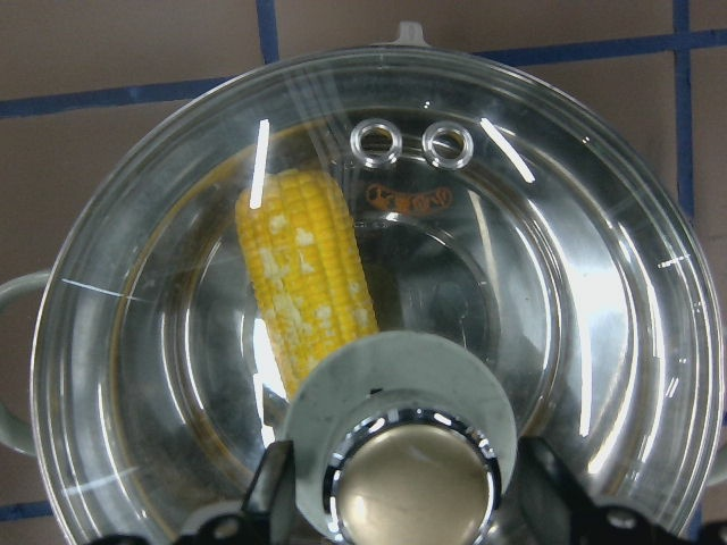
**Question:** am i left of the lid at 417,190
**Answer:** Yes

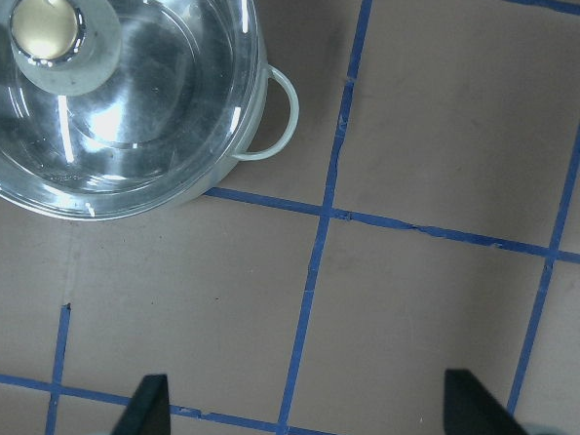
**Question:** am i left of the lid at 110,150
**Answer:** No

